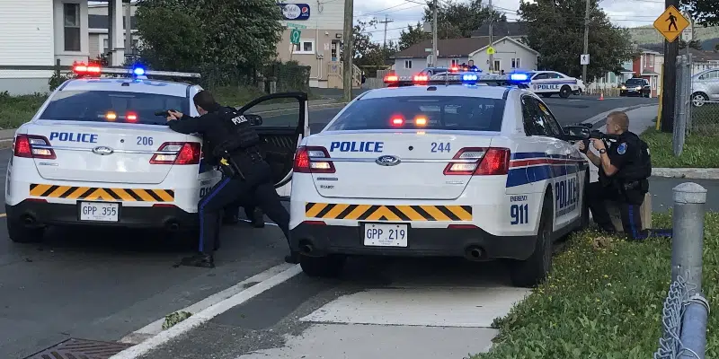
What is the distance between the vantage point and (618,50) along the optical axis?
7600 centimetres

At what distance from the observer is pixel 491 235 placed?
265 inches

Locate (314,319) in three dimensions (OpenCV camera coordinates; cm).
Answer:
(-31, 95, 657)

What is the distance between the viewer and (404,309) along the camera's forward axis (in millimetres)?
6852

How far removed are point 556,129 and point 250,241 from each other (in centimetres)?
323

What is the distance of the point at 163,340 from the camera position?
5.99 m

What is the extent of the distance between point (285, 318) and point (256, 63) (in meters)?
33.3

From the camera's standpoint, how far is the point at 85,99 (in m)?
9.09

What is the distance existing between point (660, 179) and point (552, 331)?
11.1 meters

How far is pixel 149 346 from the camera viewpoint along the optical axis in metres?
5.86

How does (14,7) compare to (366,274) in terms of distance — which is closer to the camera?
(366,274)

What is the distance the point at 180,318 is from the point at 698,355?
393 cm

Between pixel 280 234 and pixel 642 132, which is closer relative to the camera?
pixel 280 234

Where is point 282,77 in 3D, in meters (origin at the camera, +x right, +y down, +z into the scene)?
(-3.30, -4.39, 41.69)

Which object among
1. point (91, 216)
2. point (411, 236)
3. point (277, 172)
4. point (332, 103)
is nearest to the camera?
point (411, 236)

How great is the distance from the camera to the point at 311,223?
698 centimetres

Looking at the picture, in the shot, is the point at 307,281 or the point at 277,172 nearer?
the point at 307,281

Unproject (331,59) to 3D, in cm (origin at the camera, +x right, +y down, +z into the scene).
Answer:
(-186, -787, 6359)

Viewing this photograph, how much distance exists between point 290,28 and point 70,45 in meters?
28.3

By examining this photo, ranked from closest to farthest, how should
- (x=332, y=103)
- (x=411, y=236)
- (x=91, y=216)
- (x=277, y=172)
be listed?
(x=411, y=236) → (x=91, y=216) → (x=277, y=172) → (x=332, y=103)

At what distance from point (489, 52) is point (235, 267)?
5006 cm

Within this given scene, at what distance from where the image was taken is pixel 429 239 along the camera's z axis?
6730 millimetres

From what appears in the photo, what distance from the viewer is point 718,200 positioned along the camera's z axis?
1317 centimetres
